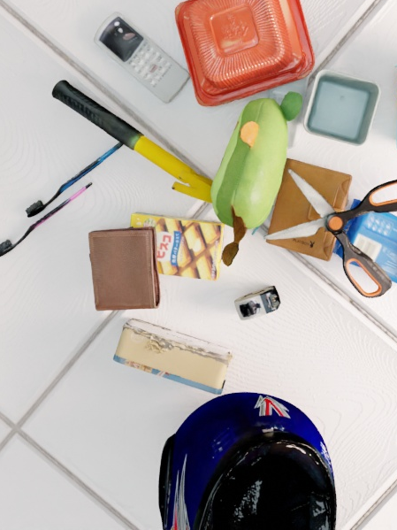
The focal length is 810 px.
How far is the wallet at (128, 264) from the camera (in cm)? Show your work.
Edge pixels: (123, 228), (123, 310)
Real span across the line of sight: about 12.0 cm
Span in pixels = 310 - 228 = 82 px
Depth = focal length * real span / span in pixels = 810 * 12.0 / 82 = 118.5 cm
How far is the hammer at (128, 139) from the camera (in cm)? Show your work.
Edge pixels: (53, 88), (210, 198)
Real span across the line of sight: about 27.9 cm
Span in pixels = sqrt((210 - 53)^2 + (198 - 88)^2) = 192 px
Depth = focal length * real span / span in pixels = 810 * 27.9 / 192 = 117.7 cm
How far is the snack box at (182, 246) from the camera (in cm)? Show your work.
Edge pixels: (130, 225), (222, 237)
Real span across the line of sight: about 14.0 cm
Span in pixels = sqrt((222 - 130)^2 + (237 - 225)^2) = 93 px
Depth = focal length * real span / span in pixels = 810 * 14.0 / 93 = 121.9 cm
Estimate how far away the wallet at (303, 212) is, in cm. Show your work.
Edge pixels: (322, 167), (298, 253)
Real span across the line of sight: about 13.1 cm
Span in pixels = sqrt((322 - 298)^2 + (253 - 167)^2) = 89 px
Depth = focal length * real span / span in pixels = 810 * 13.1 / 89 = 119.2 cm
